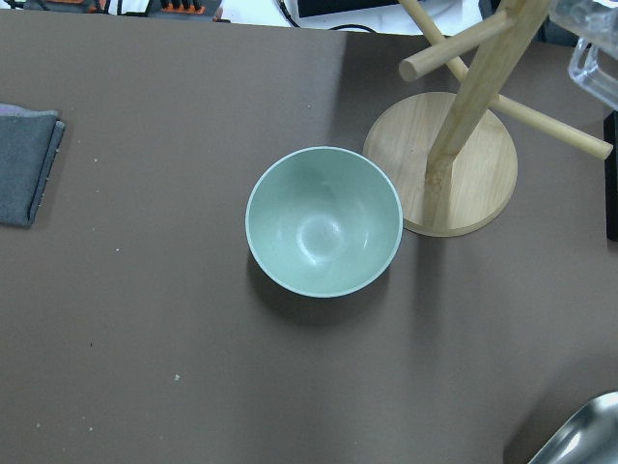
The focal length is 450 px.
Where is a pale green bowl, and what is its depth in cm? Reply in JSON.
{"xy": [324, 217], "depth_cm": 43.2}
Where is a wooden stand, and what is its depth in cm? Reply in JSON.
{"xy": [454, 173], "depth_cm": 43.6}
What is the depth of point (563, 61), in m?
0.474
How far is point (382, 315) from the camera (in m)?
0.415
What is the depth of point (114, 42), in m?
0.511
